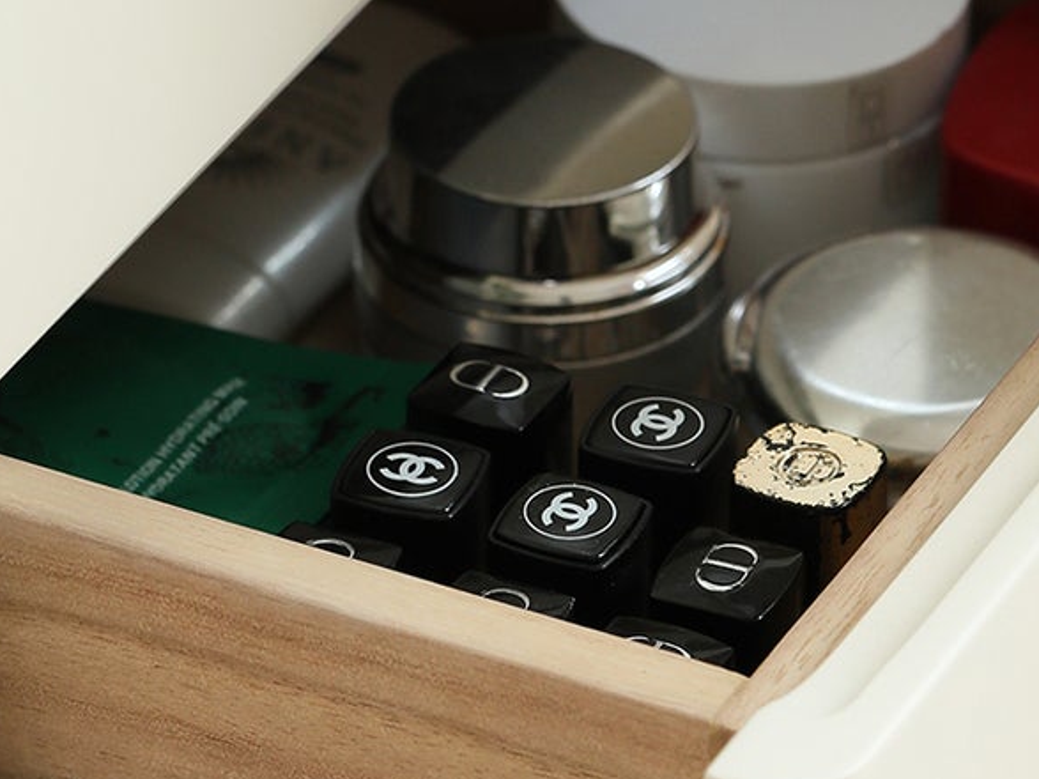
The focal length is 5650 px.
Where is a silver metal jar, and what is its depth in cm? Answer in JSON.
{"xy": [546, 218], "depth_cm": 91.3}
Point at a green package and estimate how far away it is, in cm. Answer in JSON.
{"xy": [190, 413], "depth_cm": 88.6}
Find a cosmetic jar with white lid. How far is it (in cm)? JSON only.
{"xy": [786, 36], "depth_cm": 97.6}
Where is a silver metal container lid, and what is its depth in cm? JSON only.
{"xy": [896, 330], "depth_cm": 90.2}
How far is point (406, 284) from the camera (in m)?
0.930
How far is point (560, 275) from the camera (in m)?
0.921
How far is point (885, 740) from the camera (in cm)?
72.7
